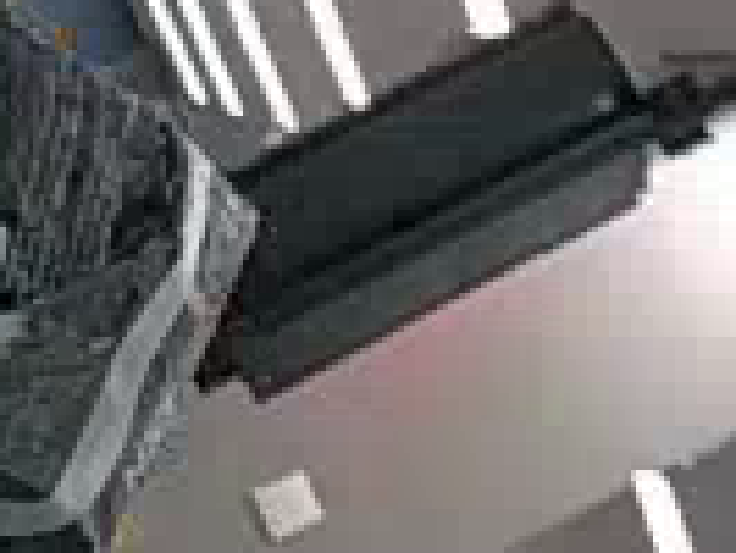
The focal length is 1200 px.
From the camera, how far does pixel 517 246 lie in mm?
1909

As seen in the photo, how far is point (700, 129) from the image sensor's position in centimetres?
183.0

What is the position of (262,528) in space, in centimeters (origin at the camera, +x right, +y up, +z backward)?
(-23.0, -54.9, -255.3)

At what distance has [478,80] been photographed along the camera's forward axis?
183.3 centimetres

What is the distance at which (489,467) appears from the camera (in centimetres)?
268.0

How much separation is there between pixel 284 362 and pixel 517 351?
3.107 feet

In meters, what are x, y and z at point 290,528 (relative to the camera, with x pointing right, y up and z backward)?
(-0.171, -0.551, -2.565)

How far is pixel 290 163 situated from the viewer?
178.3 cm

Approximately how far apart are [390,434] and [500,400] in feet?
0.856

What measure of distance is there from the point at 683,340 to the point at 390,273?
1.224 meters

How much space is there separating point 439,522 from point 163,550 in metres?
0.624

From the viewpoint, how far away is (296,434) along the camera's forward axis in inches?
99.94

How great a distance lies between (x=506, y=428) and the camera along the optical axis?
2676 mm

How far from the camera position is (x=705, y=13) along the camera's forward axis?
3.213 metres

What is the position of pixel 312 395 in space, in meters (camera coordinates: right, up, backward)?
(-0.121, -0.256, -2.534)

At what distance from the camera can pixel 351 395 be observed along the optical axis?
2561mm

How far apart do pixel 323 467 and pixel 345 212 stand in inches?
37.58
